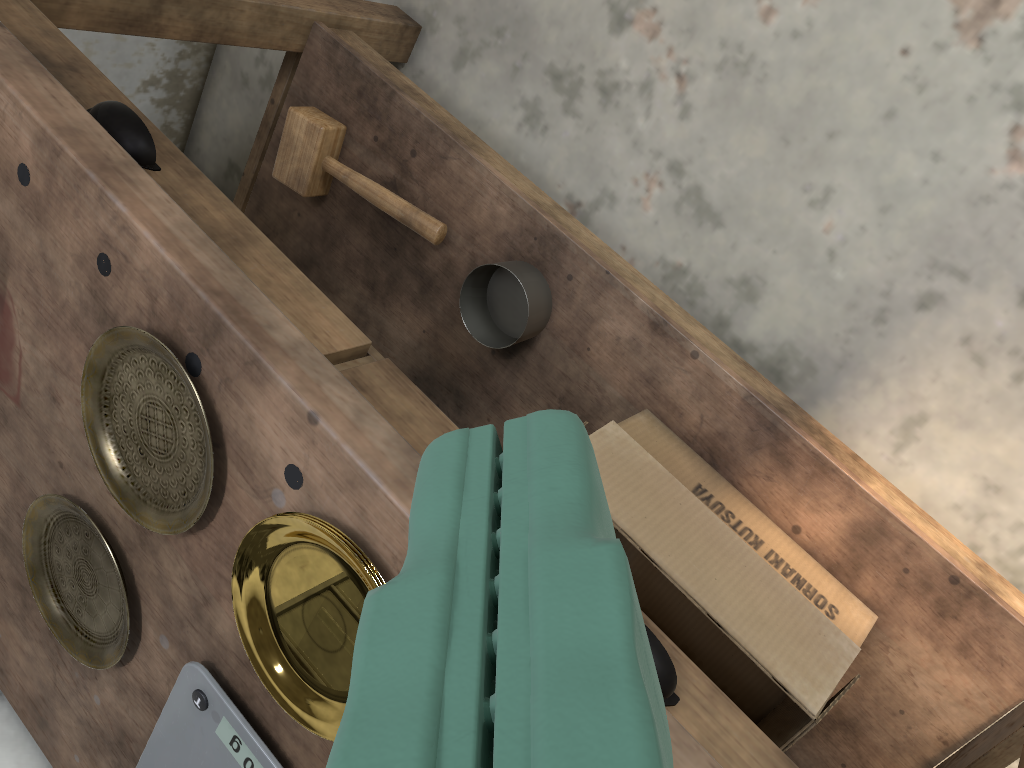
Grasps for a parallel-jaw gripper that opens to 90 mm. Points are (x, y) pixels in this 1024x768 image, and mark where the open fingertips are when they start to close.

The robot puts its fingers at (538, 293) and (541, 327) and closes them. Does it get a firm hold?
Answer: No

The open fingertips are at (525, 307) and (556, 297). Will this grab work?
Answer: Yes

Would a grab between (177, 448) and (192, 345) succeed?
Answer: Yes

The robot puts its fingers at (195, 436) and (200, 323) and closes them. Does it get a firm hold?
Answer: No

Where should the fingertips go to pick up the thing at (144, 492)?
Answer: [[164, 436], [171, 329]]

